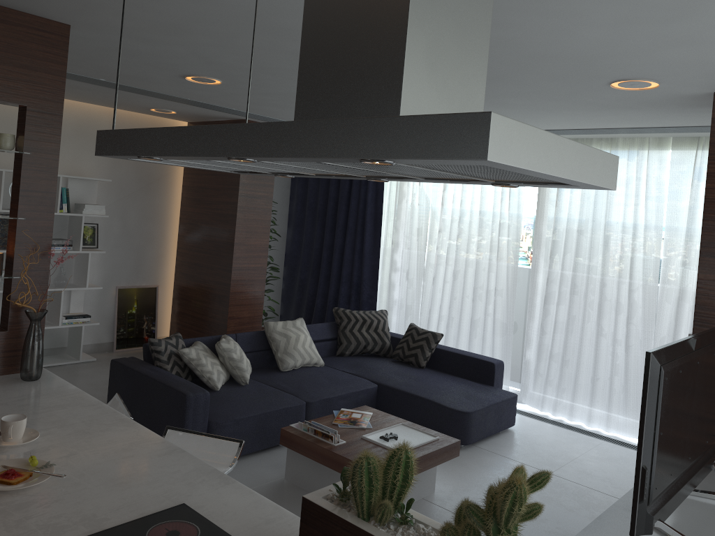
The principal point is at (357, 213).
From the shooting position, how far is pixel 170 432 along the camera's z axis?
8.84 feet

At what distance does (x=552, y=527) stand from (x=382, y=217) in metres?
4.11

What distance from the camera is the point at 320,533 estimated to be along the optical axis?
157 cm

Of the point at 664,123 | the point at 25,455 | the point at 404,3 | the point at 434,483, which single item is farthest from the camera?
the point at 664,123

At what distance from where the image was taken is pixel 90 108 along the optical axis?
625 centimetres

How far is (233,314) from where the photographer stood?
631cm

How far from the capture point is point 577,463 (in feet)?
15.0

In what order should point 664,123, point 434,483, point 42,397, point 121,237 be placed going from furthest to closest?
point 121,237
point 664,123
point 434,483
point 42,397

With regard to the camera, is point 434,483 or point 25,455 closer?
point 25,455

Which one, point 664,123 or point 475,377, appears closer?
point 664,123

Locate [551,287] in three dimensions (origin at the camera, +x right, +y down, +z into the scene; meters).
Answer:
(1.79, 0.69, 5.70)

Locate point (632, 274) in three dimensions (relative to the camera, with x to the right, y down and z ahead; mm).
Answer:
(2322, 521, 5212)

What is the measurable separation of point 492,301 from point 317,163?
5.38 metres

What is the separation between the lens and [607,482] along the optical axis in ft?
14.0

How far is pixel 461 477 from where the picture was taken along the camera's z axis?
4140 millimetres

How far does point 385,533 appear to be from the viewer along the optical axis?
1470mm

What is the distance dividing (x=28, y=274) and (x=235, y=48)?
1.59 m

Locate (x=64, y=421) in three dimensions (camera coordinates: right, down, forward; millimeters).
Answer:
(-1201, 854, 2530)

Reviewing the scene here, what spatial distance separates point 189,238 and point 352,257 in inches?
75.0

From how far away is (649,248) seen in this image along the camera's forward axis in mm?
5186

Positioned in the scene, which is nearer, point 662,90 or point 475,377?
point 662,90

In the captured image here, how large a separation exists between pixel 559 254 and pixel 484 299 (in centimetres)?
95

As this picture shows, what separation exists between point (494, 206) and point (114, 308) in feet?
13.6
